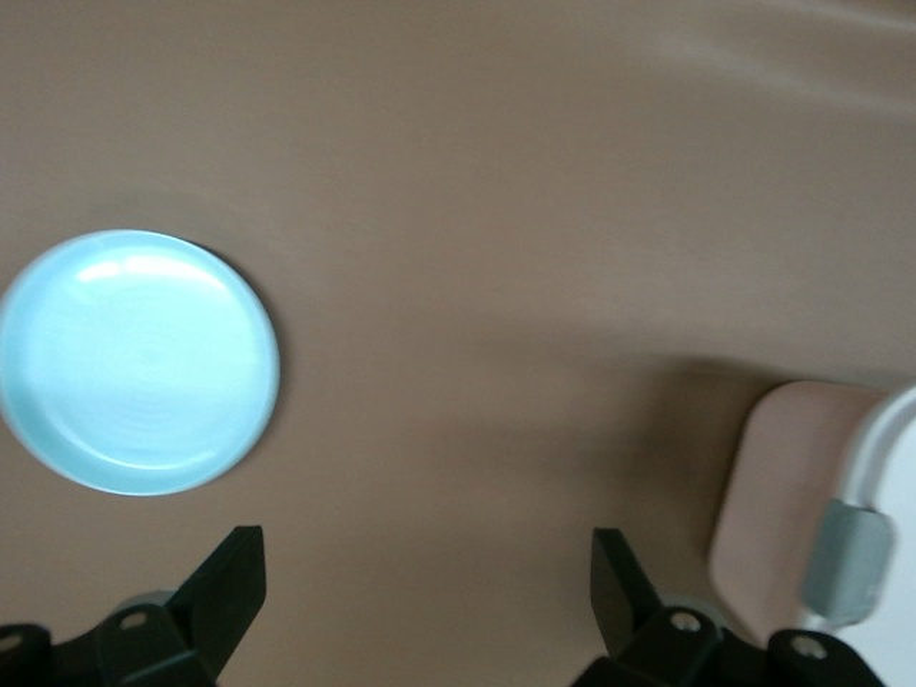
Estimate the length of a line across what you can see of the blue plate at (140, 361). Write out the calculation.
True span ≈ 18.5 cm
Edges: (139, 231), (139, 494)
Span in the image = 494 - 231 = 263 px
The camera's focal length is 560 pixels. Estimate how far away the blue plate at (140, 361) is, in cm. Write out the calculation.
Distance from the camera = focal length * true span / span in the image = 560 * 18.5 / 263 = 39.4 cm
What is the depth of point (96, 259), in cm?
37.9
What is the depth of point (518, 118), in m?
0.41
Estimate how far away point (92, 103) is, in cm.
37.7
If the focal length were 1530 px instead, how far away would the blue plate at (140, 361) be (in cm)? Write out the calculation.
Distance from the camera = focal length * true span / span in the image = 1530 * 18.5 / 263 = 107.6 cm
